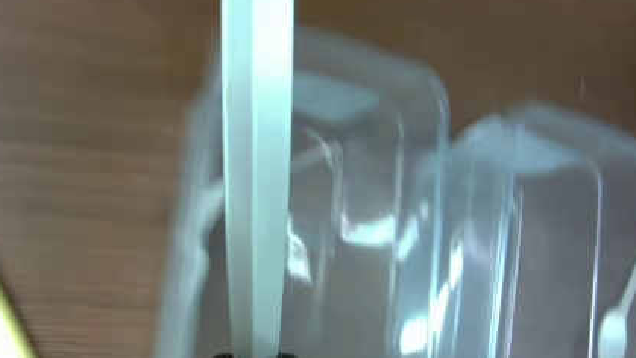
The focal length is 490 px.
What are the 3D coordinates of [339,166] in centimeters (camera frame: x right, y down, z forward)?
(1.4, -0.9, 35.8)

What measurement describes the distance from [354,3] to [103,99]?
0.200 meters

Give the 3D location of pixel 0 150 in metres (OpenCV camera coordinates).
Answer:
(-0.180, -0.016, 0.261)

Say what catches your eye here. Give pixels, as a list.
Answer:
- white fork (255, 158)

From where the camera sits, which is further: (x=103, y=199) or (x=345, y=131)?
(x=345, y=131)

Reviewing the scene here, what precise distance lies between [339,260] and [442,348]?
11.1cm

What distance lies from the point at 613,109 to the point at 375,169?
27.6cm

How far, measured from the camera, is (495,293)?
0.410 metres

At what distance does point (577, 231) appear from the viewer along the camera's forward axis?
1.510 feet

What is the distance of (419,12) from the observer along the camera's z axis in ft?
1.344

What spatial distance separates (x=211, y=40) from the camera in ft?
1.074

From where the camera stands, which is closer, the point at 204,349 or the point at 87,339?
the point at 87,339

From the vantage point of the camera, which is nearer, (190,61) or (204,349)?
(204,349)

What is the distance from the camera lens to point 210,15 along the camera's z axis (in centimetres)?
32.9

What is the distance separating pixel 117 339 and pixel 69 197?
0.088m

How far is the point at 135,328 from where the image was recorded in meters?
0.281

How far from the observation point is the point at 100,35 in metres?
0.295

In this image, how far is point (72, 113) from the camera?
281 mm
